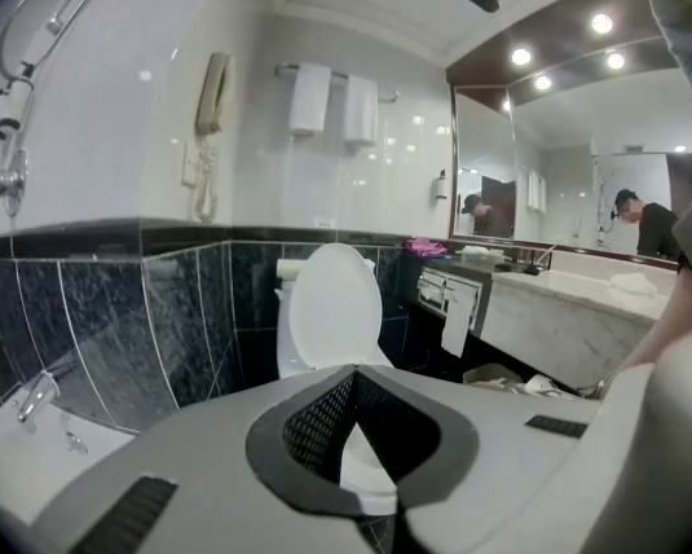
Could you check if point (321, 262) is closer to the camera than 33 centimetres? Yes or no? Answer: no
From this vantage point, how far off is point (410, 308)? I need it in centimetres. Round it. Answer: approximately 112 centimetres
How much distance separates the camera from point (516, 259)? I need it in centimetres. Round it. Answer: approximately 86 centimetres
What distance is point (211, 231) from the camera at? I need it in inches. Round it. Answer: approximately 21 inches
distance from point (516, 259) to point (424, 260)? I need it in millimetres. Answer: approximately 582 millimetres
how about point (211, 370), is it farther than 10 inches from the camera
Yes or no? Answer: yes
